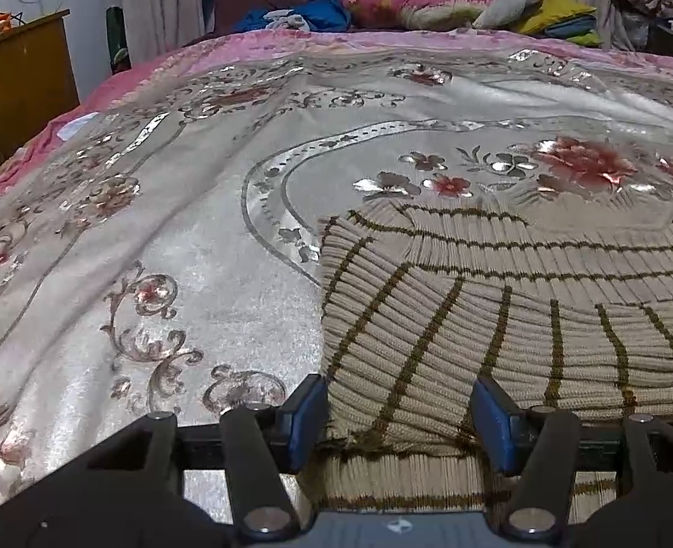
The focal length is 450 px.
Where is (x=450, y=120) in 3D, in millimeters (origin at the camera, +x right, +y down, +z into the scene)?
(120, -168, 461)

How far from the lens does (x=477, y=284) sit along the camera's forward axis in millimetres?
211

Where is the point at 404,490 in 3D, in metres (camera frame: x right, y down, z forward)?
(0.022, 0.076, 0.145)

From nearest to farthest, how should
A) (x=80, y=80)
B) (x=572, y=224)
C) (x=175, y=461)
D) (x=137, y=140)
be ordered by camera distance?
(x=175, y=461)
(x=572, y=224)
(x=137, y=140)
(x=80, y=80)

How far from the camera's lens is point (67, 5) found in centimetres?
150.0

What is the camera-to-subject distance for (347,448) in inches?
6.06

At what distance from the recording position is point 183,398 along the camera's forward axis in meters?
0.19

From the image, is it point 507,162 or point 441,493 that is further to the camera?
point 507,162

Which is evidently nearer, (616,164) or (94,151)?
(616,164)

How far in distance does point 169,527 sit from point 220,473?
11.6cm

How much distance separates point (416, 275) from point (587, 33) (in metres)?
1.75

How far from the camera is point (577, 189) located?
338 mm

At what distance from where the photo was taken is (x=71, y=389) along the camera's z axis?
20.5 cm

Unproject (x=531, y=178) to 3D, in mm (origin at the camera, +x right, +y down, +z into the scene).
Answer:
(163, -82, 352)

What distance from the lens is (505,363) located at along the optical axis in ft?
0.54

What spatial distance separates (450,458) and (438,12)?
1565 millimetres

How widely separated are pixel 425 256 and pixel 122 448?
19.8cm

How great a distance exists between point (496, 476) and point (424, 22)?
5.154ft

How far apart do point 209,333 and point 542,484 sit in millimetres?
190

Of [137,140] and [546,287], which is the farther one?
[137,140]

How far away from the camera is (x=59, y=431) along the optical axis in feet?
0.61

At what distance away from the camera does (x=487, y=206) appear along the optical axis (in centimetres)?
29.2

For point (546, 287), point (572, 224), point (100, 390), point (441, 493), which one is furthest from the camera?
point (572, 224)
